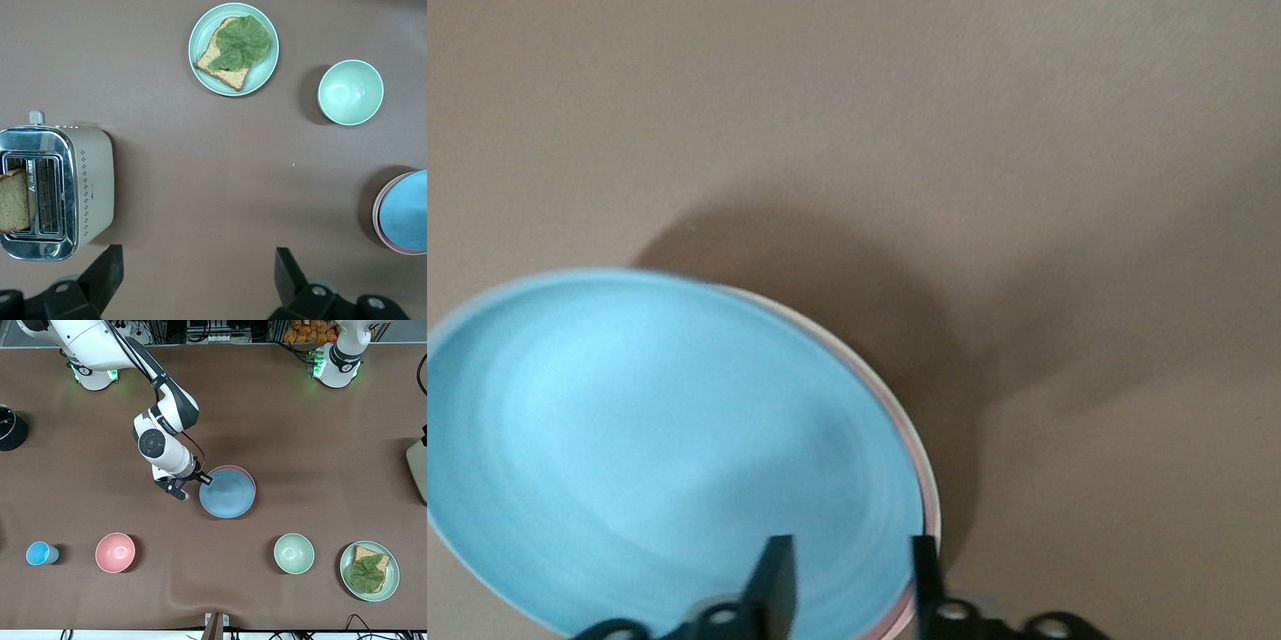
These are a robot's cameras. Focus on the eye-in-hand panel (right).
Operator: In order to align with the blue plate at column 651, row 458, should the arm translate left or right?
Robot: left
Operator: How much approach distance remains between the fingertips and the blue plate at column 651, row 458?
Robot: 0.074 m
